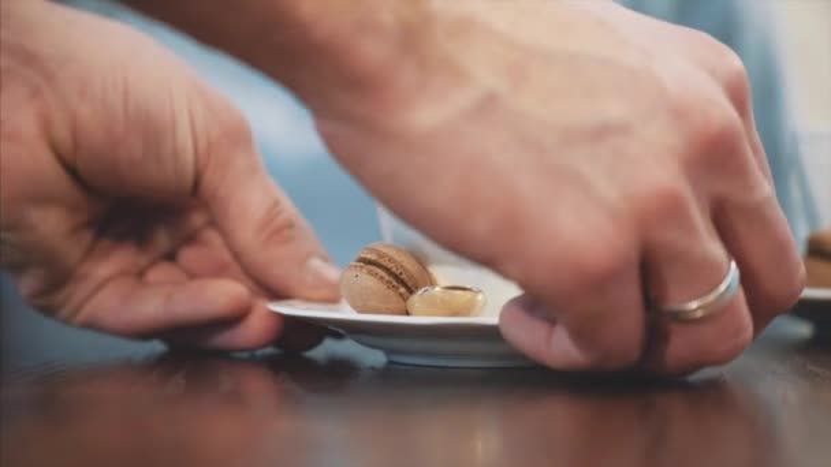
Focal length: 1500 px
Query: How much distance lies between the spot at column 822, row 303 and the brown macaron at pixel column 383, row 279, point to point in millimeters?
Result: 211 mm
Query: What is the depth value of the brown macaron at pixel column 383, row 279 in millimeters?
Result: 553 mm
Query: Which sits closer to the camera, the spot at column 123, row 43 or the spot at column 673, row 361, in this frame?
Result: The spot at column 673, row 361
